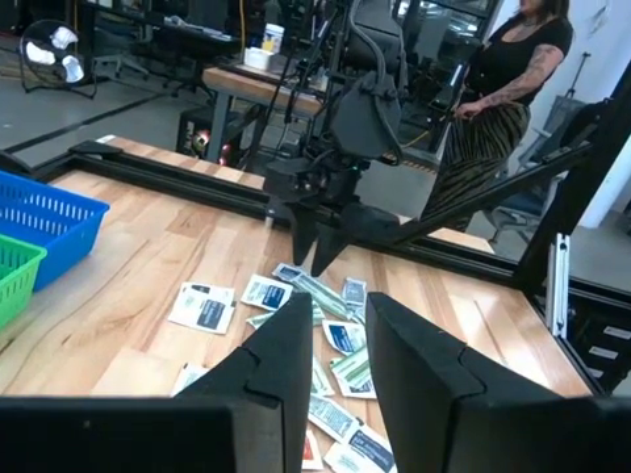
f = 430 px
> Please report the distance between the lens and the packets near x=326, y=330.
17.9 in
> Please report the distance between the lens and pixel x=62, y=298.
15.3 in
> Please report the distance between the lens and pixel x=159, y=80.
182.5 in
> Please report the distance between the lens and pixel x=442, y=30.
156.4 in
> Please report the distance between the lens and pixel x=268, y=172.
18.0 in
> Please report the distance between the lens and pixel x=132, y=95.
162.2 in
